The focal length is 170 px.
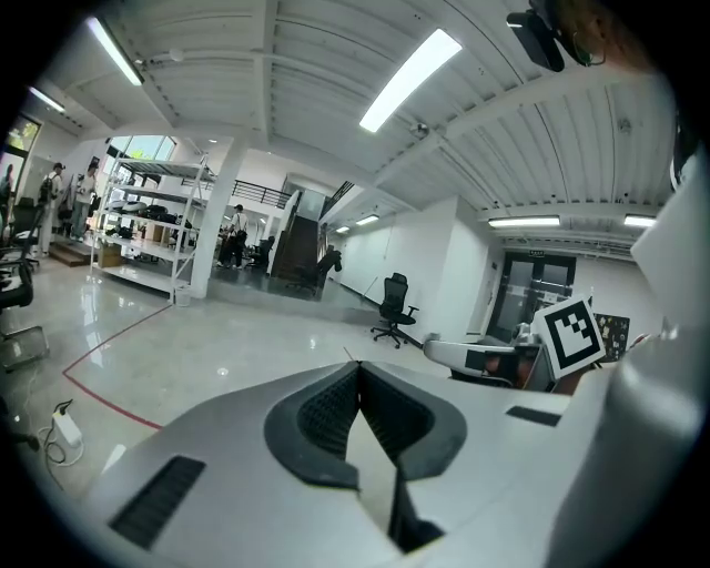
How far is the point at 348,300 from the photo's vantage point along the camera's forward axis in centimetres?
388.2

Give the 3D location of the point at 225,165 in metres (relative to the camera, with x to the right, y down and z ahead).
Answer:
(-1.997, -1.803, 1.879)

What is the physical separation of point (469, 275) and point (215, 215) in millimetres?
4492

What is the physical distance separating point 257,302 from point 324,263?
1.520 metres

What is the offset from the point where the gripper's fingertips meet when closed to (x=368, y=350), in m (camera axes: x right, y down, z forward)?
(0.174, 0.860, 2.055)

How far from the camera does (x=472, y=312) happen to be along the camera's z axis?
311.0 cm

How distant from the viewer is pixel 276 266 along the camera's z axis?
4.176m

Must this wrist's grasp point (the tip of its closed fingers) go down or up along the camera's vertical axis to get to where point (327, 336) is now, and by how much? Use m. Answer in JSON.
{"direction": "down", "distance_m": 0.709}

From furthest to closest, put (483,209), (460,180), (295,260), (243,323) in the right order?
(295,260), (483,209), (460,180), (243,323)

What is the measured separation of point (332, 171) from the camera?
252.5 cm

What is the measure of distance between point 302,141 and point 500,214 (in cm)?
363.6

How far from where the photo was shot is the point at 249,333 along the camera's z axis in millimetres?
1684

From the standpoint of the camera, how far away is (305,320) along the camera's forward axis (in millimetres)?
2649

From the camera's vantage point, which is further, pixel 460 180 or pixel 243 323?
pixel 460 180

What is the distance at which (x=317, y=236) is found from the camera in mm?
6376

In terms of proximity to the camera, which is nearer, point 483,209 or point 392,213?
point 483,209

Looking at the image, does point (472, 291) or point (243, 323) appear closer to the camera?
point (243, 323)

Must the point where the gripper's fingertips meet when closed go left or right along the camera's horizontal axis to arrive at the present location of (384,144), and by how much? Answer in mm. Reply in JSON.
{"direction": "right", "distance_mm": 399}

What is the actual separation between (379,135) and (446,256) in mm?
2078

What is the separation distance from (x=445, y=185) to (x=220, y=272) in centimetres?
452.6

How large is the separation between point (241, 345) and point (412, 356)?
86.10 inches

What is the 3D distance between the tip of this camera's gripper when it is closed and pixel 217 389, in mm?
1339

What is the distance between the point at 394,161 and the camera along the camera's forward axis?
220.5 cm

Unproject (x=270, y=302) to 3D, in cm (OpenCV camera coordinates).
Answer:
(-140.3, 32.6, 257.4)

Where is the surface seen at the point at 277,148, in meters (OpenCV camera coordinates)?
(-1.250, -2.175, 2.129)

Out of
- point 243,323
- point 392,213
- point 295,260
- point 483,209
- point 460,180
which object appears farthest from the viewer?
point 295,260

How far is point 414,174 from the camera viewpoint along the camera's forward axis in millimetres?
2378
